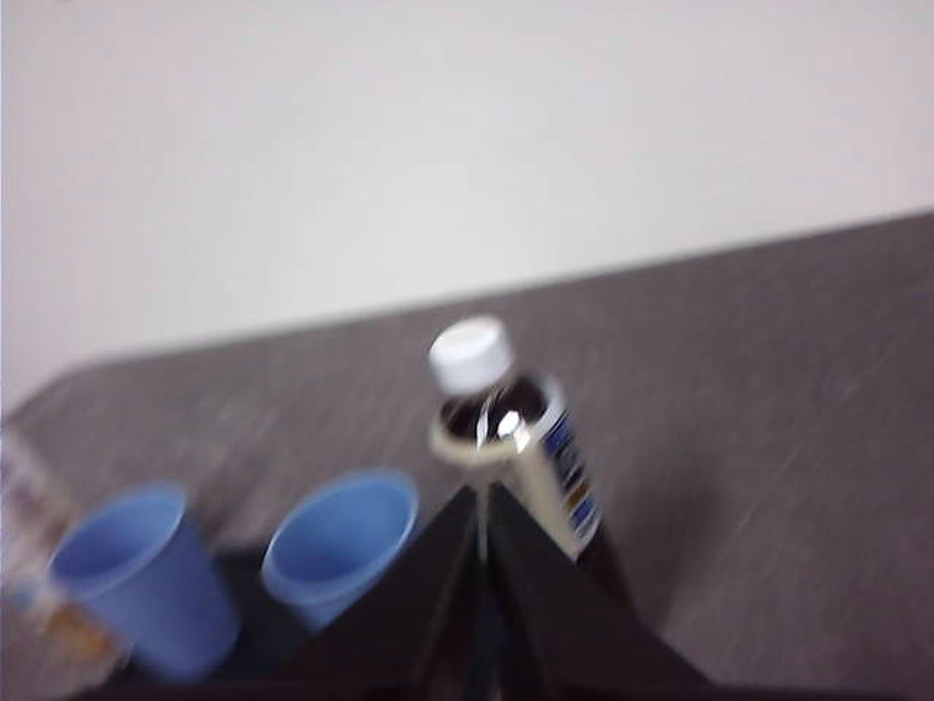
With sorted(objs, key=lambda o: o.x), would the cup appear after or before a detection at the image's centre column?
Before.

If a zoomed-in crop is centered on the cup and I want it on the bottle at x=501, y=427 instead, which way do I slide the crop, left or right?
Right.

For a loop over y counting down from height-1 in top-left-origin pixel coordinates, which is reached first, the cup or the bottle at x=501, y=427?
The cup.

